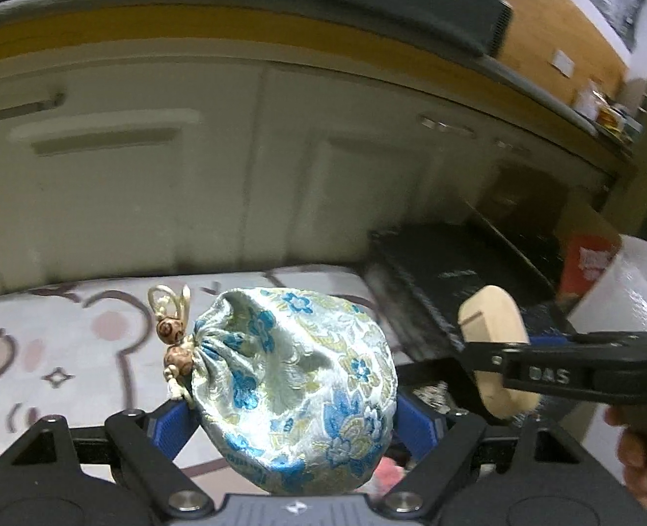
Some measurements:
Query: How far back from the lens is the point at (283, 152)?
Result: approximately 45.9 cm
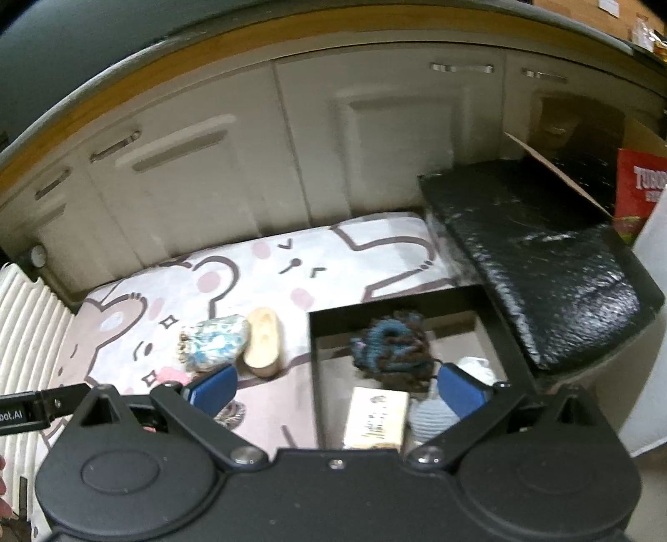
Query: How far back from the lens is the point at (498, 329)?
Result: approximately 29.2 cm
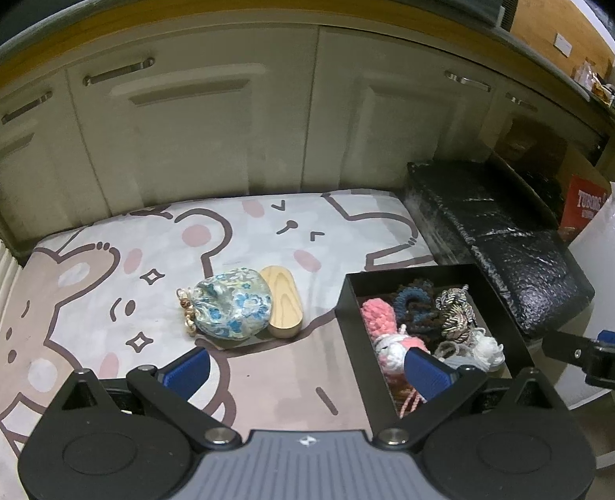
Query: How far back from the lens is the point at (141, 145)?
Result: approximately 34.5 cm
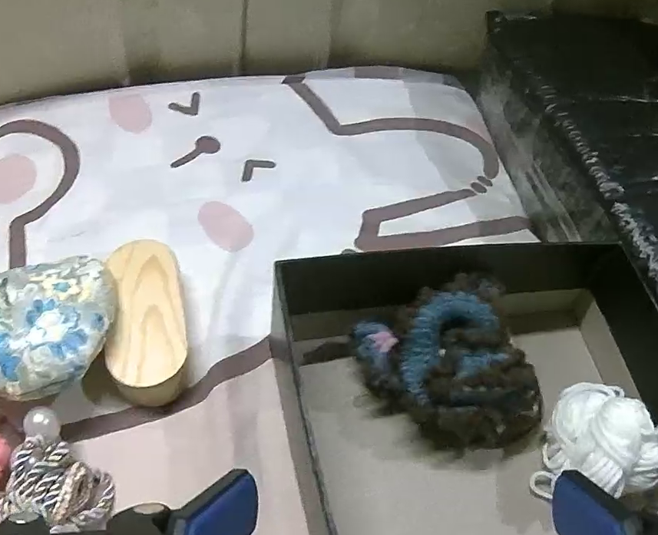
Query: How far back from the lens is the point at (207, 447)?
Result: approximately 25.9 cm
